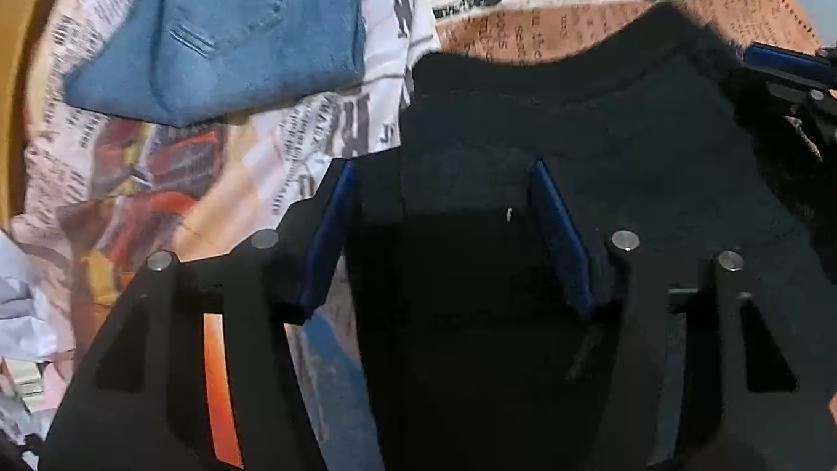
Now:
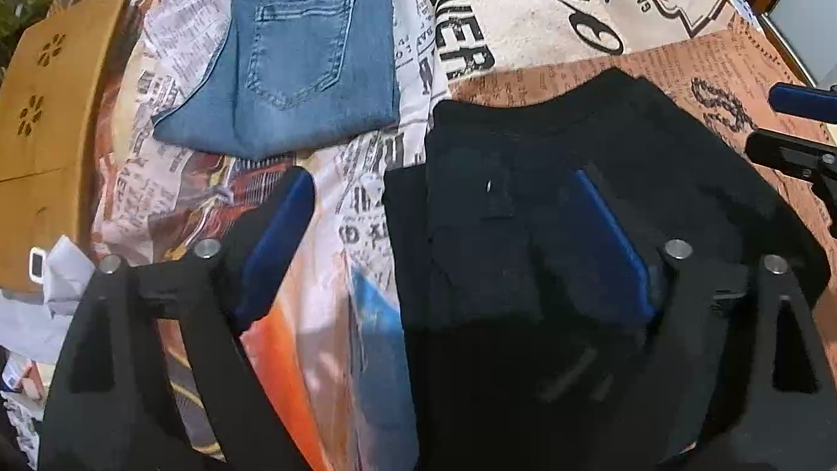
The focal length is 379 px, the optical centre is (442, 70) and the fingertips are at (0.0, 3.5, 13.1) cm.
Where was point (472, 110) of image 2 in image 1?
[469, 70]
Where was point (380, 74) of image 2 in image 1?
[338, 7]
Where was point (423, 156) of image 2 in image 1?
[396, 130]
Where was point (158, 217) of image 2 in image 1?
[67, 209]
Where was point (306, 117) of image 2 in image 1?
[238, 69]
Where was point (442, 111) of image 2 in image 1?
[428, 71]
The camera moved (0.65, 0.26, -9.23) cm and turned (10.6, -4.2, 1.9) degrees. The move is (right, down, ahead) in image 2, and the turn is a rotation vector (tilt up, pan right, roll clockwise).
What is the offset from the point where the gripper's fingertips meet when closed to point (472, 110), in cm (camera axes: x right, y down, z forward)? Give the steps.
In image 1: (469, 70)
Lens distortion: small
Corrected for the turn = (469, 70) rotated by (-10.6, 4.2, -1.9) degrees = (499, 140)
Shift in y = 140 - 110 = 30 px
Pixels from centre = 140 - 70 = 70 px
Depth = (focal length × move down - pixels from centre × move ahead) / shift = (379 × 0.26 - 70 × (-9.23)) / 30 = (98.54 - (-646.1)) / 30 = 744.64 / 30 = 24.8 cm
Right of the camera = (x - centre x) × depth / focal length = (472 - 442) × 24.8 / 379 = 2.0 cm
Down from the camera = (y - centre y) × depth / focal length = (110 - 70) × 24.8 / 379 = 2.6 cm
Offset = (right, down, depth) - fingertips = (2.0, 2.6, 24.8) - (0.0, 3.5, 13.1) = (2.0, -0.9, 11.7) cm
Is that point where the fingertips would close? no
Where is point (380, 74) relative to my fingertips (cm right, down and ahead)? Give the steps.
In image 1: (338, 7)
Lens distortion: too large to triangulate
Estimated depth ≈ 31.2 cm
Right of the camera = (x - centre x) × depth / focal length = (380 - 442) × 31.2 / 379 = -5.1 cm
Down from the camera = (y - centre y) × depth / focal length = (74 - 70) × 31.2 / 379 = 0.3 cm
Offset = (right, down, depth) - fingertips = (-5.1, 0.3, 31.2) - (0.0, 3.5, 13.1) = (-5.1, -3.2, 18.1) cm
Is that point where the fingertips would close? no
